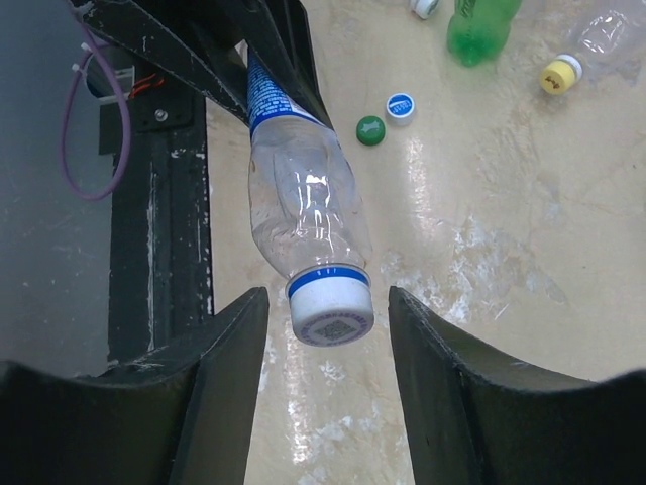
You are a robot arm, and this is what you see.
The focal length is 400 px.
> Going to the white cap @ (330, 302) after the green bottle @ (480, 22), would the gripper head left or right?
left
> A person stands in front of the camera, facing it. Which of their hands, right or left, is farther from the yellow cap @ (559, 75)?
right
> If I nudge the yellow cap @ (559, 75) horizontally to decrease its separation from the gripper, does it move right or left?
left
> From the camera's view, which way should the white cap @ (330, 302) be slid if it is meant to get closer to the green bottle @ (480, 22) sideways: right or left?
right
